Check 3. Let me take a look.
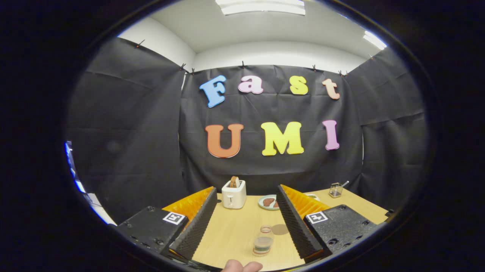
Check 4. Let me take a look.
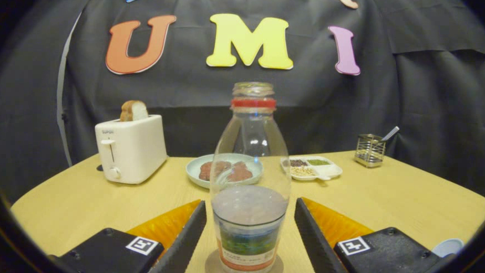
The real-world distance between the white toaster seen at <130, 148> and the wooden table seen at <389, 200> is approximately 58.2 centimeters.
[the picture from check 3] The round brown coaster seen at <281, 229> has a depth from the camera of 41.6 centimeters.
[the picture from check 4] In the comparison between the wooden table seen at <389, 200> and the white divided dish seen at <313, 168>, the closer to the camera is the wooden table.
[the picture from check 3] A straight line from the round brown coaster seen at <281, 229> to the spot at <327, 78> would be 158.9 centimeters long.
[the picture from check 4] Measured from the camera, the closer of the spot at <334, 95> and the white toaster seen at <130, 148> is the white toaster seen at <130, 148>.
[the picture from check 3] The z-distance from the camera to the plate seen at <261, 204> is 68.3 centimeters.
